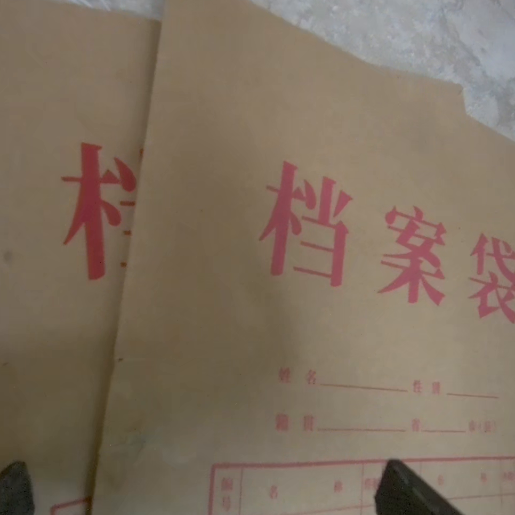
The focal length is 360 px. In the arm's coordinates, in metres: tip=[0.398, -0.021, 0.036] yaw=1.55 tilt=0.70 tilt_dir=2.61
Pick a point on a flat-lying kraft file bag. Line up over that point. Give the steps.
Flat-lying kraft file bag: pixel (343, 322)
Going straight down, the gripper lands at: (185, 456)
Error right in the image ≈ 0.065 m
Error up in the image ≈ 0.040 m
Image right, in the arm's axes = (cos(yaw), sin(yaw)) = (cos(1.55), sin(1.55)) = (0.021, 1.000)
Image up, in the arm's axes = (-sin(yaw), cos(yaw)) = (-1.000, 0.021)
Move = error right × image right + error up × image up = 0.065 × (0.021, 1.000) + 0.040 × (-1.000, 0.021) = (-0.039, 0.066) m
New position = tip + move = (0.398, -0.021) + (-0.039, 0.066) = (0.359, 0.045) m
Distance to move = √((-0.039)² + 0.066²) = 0.077 m
Lined up already (within 0.02 m)? 0.077 ≥ 0.02, so no
